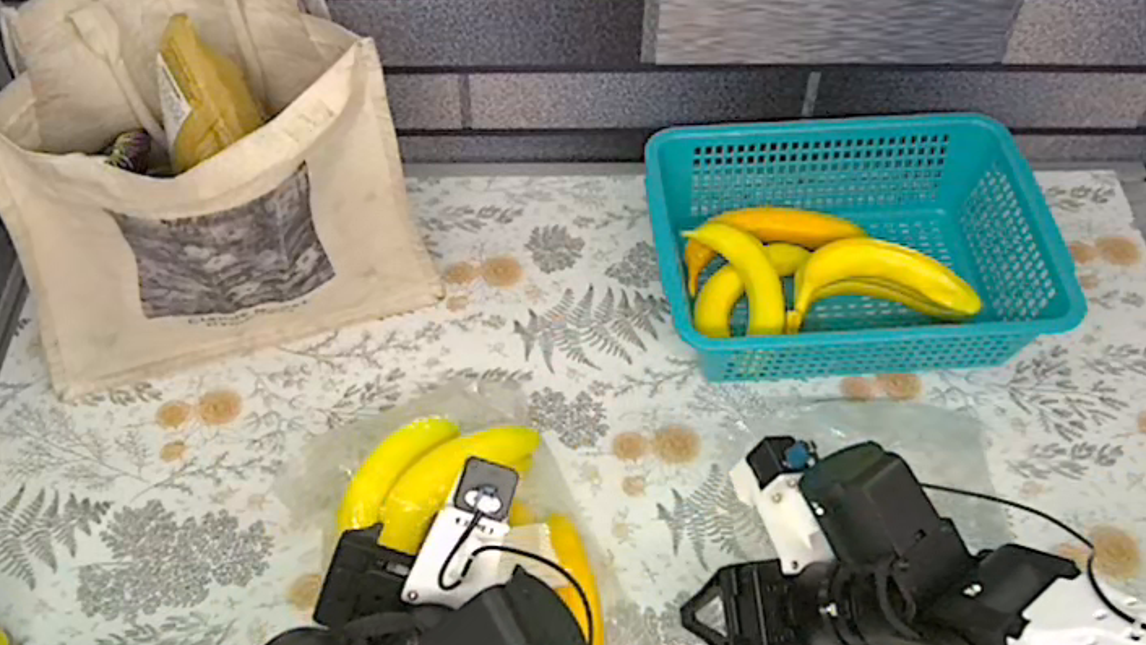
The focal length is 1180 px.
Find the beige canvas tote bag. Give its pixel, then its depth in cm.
(312, 225), 98.6 cm
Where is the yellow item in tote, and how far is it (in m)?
(223, 103), 0.957 m
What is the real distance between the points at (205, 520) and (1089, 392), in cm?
78.8
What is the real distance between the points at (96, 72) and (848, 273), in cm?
68.4
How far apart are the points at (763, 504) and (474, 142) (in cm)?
58.3
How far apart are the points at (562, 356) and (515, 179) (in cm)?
22.6
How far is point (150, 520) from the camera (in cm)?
97.9
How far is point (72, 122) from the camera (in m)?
1.029
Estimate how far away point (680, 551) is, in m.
0.962
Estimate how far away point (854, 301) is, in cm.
111.2
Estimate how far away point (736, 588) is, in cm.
78.1
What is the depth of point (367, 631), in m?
0.692
